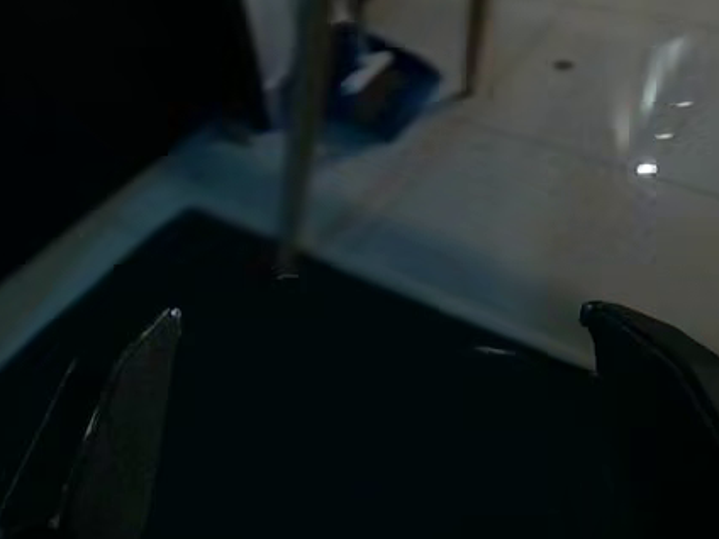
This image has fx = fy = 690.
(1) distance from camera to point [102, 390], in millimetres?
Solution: 85 mm or so.
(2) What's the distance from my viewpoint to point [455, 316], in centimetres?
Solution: 105.7 cm from the camera.
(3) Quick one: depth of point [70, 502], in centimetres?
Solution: It's 7.1 cm away.
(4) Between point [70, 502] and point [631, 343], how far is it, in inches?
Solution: Looks like 2.9 in.
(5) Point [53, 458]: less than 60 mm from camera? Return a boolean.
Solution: false
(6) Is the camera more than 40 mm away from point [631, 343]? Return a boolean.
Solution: true
